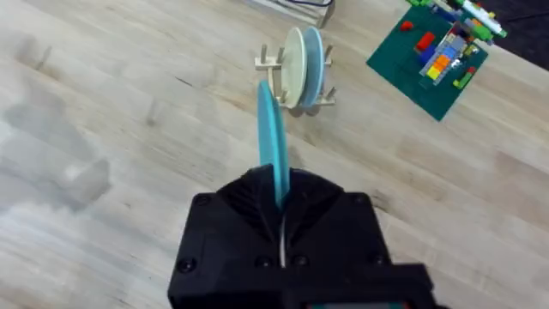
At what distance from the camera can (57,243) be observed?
18.09 inches

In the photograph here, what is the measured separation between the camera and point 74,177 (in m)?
0.475

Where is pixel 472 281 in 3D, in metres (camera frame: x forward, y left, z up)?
(0.500, -0.310, -0.210)

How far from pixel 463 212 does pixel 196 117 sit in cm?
46.4

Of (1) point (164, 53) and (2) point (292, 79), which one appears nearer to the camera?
(2) point (292, 79)

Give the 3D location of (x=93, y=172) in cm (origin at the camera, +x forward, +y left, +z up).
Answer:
(47.8, 28.1, -3.5)

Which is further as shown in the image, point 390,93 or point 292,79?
point 390,93

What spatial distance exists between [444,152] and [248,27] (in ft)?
1.291

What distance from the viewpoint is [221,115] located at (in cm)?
50.7

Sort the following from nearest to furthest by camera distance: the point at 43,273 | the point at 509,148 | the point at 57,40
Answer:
1. the point at 43,273
2. the point at 57,40
3. the point at 509,148

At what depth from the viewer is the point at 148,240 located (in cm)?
47.0

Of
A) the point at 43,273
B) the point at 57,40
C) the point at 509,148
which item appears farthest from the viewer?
the point at 509,148

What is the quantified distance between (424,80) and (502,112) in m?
0.188

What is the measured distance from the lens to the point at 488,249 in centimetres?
51.0

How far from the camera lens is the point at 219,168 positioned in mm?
494

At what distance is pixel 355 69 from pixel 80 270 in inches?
20.93

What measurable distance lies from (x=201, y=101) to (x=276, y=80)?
12.8cm

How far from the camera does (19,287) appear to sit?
17.58 inches

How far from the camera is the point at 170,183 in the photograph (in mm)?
485

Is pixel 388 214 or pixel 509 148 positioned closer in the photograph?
pixel 388 214

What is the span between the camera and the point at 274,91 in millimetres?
512

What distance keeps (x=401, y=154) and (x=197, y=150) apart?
33.2cm

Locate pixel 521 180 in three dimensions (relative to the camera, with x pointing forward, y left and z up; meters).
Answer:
(0.532, -0.412, -0.052)
